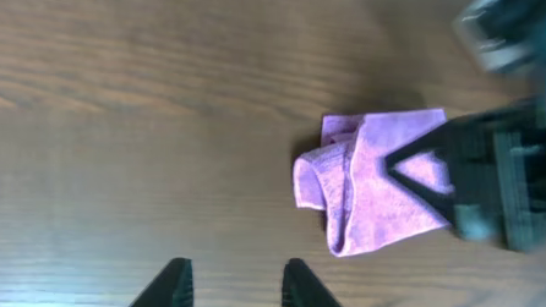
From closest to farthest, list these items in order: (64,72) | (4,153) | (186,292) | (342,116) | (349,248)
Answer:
(186,292) → (4,153) → (64,72) → (349,248) → (342,116)

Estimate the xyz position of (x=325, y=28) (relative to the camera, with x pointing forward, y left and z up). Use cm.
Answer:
(43.3, -5.5, 13.5)

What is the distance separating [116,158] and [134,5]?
0.149m

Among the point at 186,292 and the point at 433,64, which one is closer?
the point at 186,292

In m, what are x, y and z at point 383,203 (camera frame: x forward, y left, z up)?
(0.390, -0.104, -0.047)

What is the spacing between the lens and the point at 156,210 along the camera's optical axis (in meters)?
0.350

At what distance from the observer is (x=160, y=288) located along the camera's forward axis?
2.93 inches

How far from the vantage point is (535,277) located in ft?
1.563

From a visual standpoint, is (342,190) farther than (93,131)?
Yes

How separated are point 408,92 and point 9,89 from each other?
0.402 meters

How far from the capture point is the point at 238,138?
0.384m

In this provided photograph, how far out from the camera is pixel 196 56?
381mm

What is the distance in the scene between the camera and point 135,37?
1.193 feet

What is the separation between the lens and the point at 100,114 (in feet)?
1.130

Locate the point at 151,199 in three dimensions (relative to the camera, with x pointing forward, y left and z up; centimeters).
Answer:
(35.0, 11.0, -4.2)

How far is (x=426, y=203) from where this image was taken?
25.2 centimetres

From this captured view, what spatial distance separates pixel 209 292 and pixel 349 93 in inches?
9.66

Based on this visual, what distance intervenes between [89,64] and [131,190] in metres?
0.122

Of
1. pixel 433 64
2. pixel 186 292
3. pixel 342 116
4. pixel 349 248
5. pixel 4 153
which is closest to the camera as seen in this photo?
pixel 186 292

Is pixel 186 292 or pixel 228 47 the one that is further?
pixel 228 47

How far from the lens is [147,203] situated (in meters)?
0.348

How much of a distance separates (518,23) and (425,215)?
0.789 feet

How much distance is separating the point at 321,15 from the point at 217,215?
0.242m
